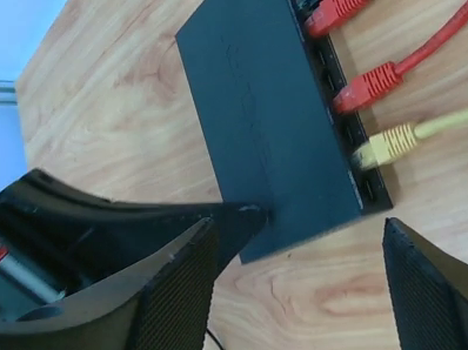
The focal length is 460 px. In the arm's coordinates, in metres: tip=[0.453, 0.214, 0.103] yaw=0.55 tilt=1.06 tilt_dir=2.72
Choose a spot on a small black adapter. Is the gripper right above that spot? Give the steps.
Small black adapter: at (266, 81)
Going straight down, the gripper lands at: (433, 210)
Offset right in the image: about -0.084 m
Offset up in the image: about 0.063 m
Image right, in the arm's axes = (cos(yaw), sin(yaw)) = (cos(0.55), sin(0.55)) = (0.853, 0.523)
Image up, in the arm's axes = (-sin(yaw), cos(yaw)) = (-0.523, 0.853)
Move = offset right * image right + offset up * image up = -0.084 * (0.853, 0.523) + 0.063 * (-0.523, 0.853) = (-0.105, 0.010) m
Goal = tip + move = (0.453, 0.214) + (-0.105, 0.010) = (0.348, 0.224) m
Distance to move = sqrt((-0.105)^2 + 0.010^2) = 0.105 m
Lined up (within 0.02 m)? 0.105 >= 0.02, so no
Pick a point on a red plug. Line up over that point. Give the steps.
Red plug: at (375, 82)
Going straight down, the gripper lands at: (433, 210)
Offset right in the image: about -0.020 m
Offset up in the image: about 0.058 m
Image right, in the arm's axes = (cos(yaw), sin(yaw)) = (cos(0.55), sin(0.55)) = (0.853, 0.523)
Image up, in the arm's axes = (-sin(yaw), cos(yaw)) = (-0.523, 0.853)
Move = offset right * image right + offset up * image up = -0.020 * (0.853, 0.523) + 0.058 * (-0.523, 0.853) = (-0.047, 0.039) m
Goal = tip + move = (0.453, 0.214) + (-0.047, 0.039) = (0.406, 0.253) m
Distance to move = sqrt((-0.047)^2 + 0.039^2) = 0.061 m
Lined up before the move (within 0.02 m)? 0.061 >= 0.02, so no
